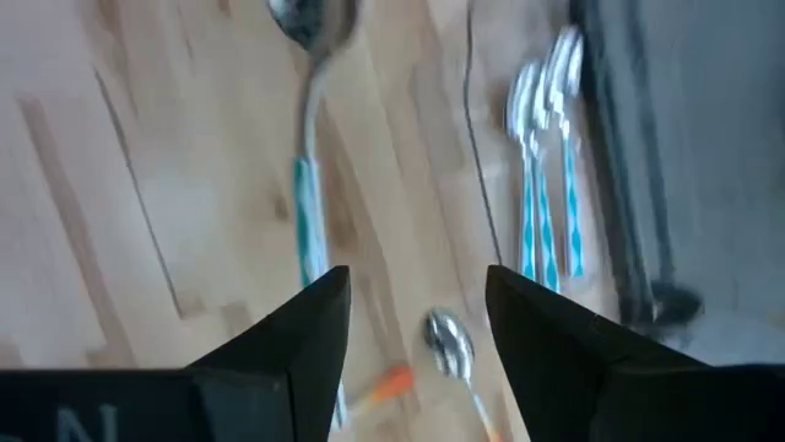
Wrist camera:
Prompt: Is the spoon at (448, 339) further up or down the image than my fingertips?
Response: Down.

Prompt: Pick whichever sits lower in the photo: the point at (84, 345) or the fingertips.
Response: The point at (84, 345).

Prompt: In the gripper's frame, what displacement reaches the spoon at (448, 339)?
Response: Right 3.6 cm, then down 14.7 cm, then forward 16.8 cm.

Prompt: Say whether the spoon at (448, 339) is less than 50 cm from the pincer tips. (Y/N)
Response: Y.

